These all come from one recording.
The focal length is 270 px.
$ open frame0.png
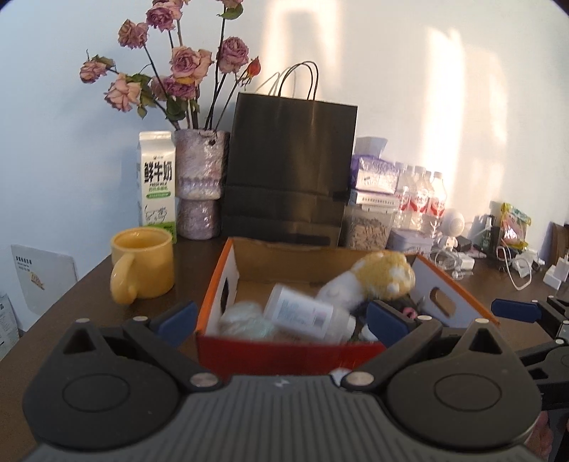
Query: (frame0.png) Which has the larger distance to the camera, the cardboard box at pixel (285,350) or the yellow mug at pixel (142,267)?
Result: the yellow mug
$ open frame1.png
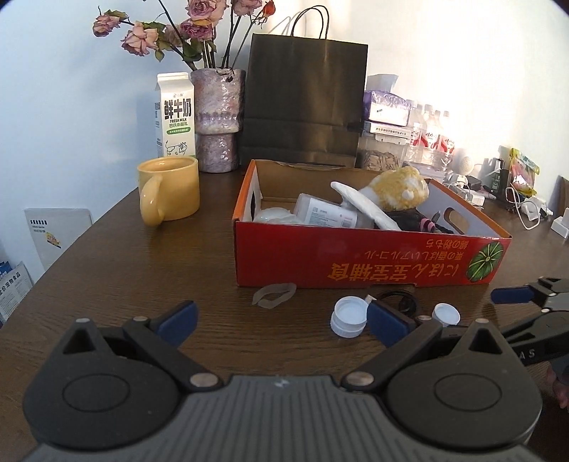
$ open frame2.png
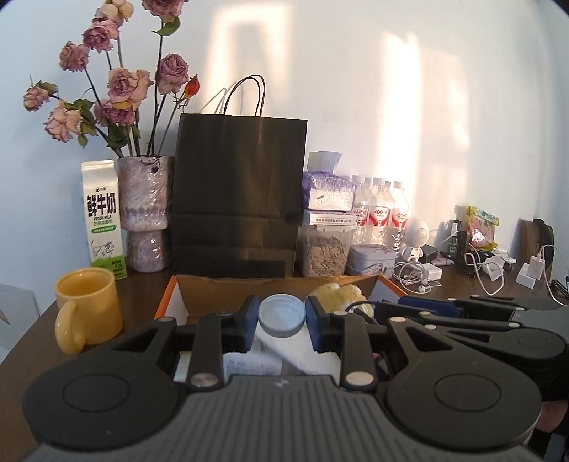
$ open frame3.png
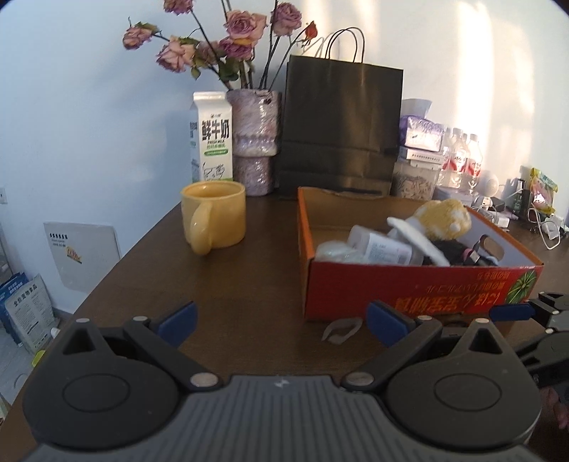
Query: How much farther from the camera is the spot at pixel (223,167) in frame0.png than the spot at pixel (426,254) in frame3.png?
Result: 27.0cm
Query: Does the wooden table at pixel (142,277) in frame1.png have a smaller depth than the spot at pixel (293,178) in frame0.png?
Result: yes
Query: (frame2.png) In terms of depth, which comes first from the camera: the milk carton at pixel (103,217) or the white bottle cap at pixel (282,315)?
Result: the white bottle cap
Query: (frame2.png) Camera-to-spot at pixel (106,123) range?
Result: 41.1cm
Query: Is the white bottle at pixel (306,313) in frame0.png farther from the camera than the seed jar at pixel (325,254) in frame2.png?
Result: no
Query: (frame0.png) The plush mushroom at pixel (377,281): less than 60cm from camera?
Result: yes
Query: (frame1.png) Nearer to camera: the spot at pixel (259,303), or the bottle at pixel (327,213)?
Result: the spot at pixel (259,303)
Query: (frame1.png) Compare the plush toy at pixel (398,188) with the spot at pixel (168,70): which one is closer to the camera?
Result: the plush toy at pixel (398,188)
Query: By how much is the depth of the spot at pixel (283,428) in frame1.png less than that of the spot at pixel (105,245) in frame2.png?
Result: 38.2cm
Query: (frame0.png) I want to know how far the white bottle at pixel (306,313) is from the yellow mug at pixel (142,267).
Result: 22.0cm
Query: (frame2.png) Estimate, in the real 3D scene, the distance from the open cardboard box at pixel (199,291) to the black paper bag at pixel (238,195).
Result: 21.6cm
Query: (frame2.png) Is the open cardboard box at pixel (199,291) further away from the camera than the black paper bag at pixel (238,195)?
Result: no
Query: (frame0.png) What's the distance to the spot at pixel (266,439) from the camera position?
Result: 4.0cm
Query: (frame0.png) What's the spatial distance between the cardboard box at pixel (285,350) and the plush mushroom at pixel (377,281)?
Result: 15.6cm
